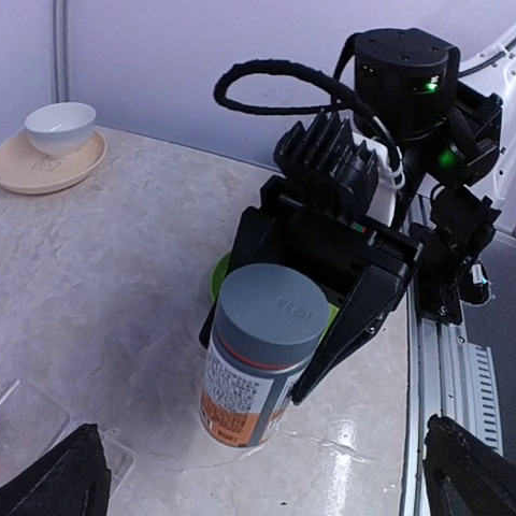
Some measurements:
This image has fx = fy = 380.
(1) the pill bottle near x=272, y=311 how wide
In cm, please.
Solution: Approximately 4.5 centimeters.
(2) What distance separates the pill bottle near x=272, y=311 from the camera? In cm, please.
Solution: Looks like 16.1 centimeters.
